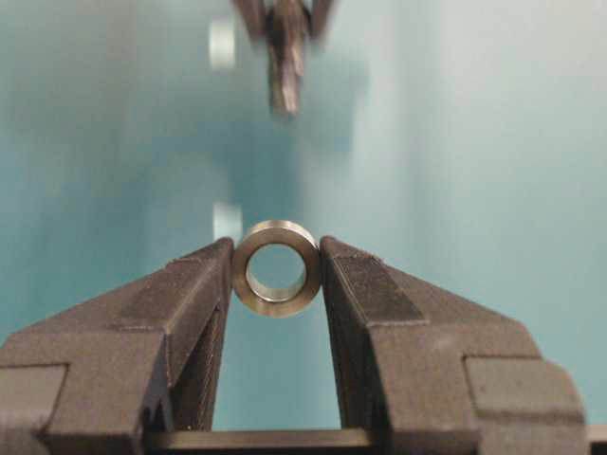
[INFO] washer pixel: (276, 268)
[INFO] the point at (163, 202) z-depth (inches): 9.8
